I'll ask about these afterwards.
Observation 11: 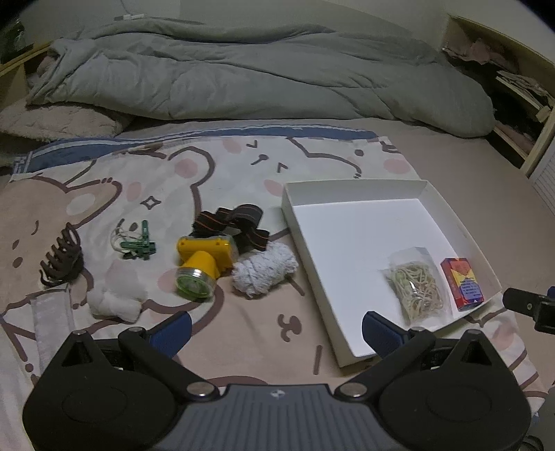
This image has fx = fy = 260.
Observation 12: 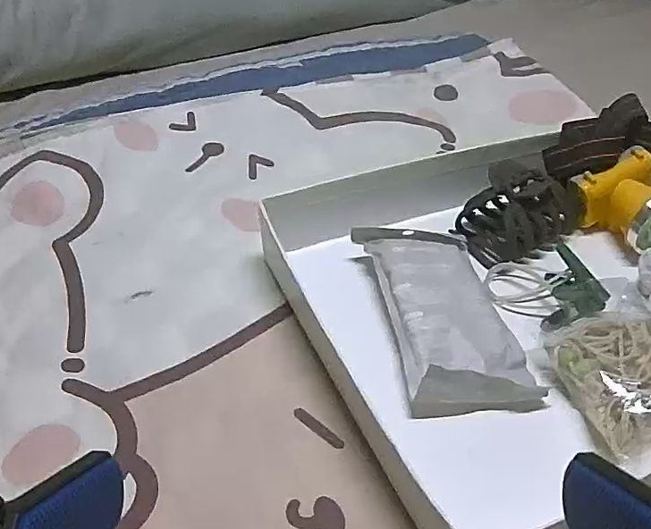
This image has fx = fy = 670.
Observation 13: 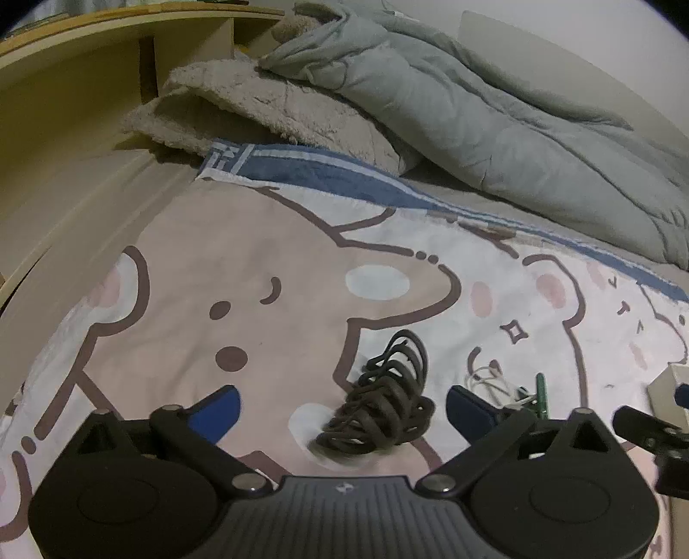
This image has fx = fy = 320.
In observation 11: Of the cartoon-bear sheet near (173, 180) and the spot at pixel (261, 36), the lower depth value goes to the cartoon-bear sheet near (173, 180).
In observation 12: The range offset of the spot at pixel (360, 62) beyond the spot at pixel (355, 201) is 21.0 cm.
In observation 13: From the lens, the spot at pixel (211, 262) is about 29.0 cm away.
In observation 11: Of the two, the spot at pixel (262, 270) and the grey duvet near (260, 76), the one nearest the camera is the spot at pixel (262, 270).
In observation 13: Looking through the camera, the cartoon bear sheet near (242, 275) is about 29.0 cm away.
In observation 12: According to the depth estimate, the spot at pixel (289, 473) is 33.3 cm from the camera.
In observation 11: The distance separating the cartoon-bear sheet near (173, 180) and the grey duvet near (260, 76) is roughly 41.5 cm.
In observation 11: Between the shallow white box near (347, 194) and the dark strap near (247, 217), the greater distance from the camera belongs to the shallow white box.
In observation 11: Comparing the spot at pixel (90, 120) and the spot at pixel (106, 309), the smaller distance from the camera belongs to the spot at pixel (106, 309).
